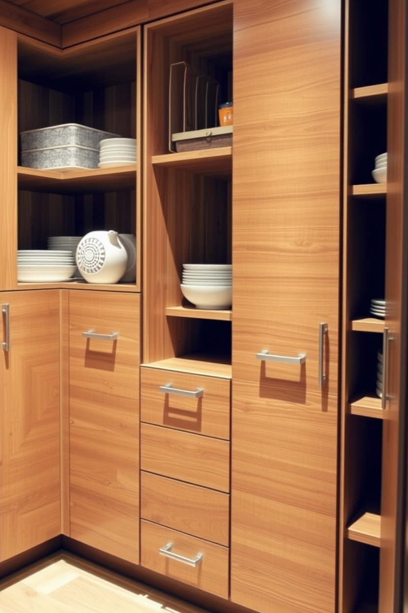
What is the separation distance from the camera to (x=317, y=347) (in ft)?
5.29

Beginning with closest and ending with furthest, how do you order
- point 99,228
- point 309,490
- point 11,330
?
point 309,490 → point 11,330 → point 99,228

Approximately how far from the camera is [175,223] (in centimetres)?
211

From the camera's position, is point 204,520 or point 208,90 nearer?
point 204,520

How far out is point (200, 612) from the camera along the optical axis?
1.91m

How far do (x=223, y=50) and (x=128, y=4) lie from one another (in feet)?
1.21

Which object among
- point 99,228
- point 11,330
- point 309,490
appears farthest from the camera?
point 99,228

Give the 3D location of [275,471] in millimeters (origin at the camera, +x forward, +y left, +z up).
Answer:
(1686, -211, -486)

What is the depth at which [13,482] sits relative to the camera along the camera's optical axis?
6.70 ft

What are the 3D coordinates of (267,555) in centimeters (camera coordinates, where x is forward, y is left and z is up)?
(171, -19, -74)

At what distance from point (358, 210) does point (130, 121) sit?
1.23 meters

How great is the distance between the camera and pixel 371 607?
1.69 m

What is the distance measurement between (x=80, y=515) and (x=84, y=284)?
2.90ft

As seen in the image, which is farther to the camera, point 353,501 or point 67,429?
point 67,429

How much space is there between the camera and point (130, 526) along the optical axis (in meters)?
2.02

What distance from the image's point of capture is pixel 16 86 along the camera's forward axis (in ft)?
6.73

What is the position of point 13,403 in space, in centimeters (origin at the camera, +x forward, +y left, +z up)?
(204, 69, -35)

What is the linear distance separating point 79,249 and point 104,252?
131mm

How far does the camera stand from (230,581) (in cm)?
179

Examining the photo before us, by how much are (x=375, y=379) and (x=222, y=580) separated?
0.80m

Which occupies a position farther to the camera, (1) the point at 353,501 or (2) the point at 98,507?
(2) the point at 98,507

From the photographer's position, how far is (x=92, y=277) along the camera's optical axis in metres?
2.10

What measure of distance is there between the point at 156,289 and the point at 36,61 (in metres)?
1.05
